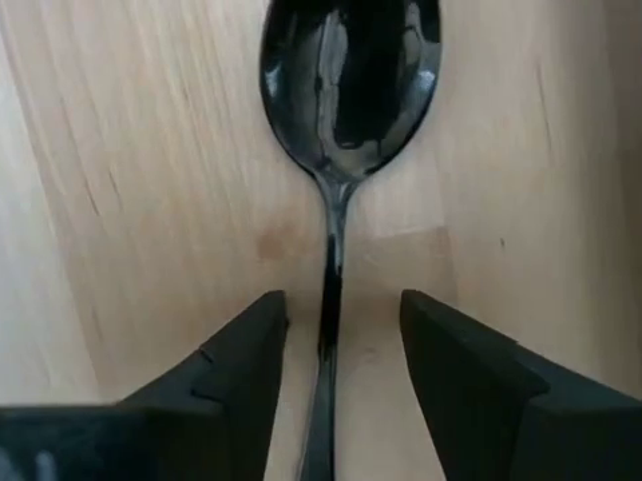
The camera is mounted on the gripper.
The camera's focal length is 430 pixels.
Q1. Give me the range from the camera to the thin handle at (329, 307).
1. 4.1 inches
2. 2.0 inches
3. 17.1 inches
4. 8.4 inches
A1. 1

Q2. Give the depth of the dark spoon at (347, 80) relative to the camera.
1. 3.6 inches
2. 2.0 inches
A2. 1

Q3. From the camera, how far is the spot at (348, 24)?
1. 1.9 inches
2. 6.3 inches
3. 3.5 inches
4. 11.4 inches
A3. 3

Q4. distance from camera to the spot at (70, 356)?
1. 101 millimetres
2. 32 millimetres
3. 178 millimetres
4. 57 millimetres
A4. 1

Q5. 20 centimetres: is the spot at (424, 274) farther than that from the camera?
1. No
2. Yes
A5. 1

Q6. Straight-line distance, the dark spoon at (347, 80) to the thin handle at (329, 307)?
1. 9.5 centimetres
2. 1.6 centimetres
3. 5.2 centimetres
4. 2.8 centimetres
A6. 3

